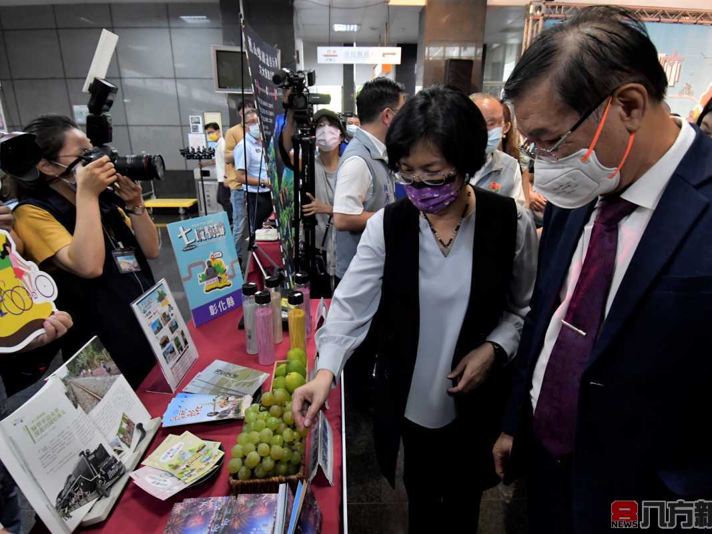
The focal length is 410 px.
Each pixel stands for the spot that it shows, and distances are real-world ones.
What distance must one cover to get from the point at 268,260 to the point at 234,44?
20.8ft

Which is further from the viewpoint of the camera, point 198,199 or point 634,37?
point 198,199

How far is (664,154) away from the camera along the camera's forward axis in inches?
30.9

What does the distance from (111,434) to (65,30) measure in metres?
9.49

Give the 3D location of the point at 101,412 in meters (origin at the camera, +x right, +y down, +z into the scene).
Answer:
(-0.58, 0.33, 0.93)

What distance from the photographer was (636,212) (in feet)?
2.74

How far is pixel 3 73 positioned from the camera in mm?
7699

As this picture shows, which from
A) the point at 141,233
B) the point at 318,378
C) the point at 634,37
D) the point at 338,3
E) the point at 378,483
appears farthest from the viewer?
the point at 338,3

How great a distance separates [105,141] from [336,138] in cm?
186

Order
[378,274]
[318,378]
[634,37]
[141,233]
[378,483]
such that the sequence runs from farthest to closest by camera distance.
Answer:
1. [378,483]
2. [141,233]
3. [378,274]
4. [318,378]
5. [634,37]

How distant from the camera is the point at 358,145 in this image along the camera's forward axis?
2.25m

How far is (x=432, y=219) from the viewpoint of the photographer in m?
1.19

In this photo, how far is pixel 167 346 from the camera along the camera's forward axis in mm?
1243

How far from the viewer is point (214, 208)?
7.82m

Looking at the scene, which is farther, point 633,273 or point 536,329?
point 536,329

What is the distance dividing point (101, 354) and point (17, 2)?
9598mm

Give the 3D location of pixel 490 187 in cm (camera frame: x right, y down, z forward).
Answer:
(86, -50, 263)

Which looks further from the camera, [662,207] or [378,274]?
[378,274]

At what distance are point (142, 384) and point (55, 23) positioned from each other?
30.5 ft

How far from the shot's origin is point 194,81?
7.84m

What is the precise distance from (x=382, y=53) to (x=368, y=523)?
760cm

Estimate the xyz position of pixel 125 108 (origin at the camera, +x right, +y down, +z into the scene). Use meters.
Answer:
(-4.45, -3.05, 7.87)

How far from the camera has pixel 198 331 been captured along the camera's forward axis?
164 centimetres
